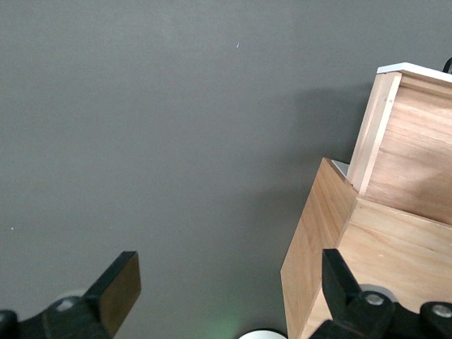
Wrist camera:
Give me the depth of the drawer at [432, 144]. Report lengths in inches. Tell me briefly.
Estimated at 17.7 in.
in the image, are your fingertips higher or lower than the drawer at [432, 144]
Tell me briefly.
In the image, the fingertips appear lower than the drawer at [432, 144].
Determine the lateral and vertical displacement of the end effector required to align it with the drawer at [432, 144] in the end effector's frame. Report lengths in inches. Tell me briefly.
Shift 10.6 in to the right and 1.9 in up.
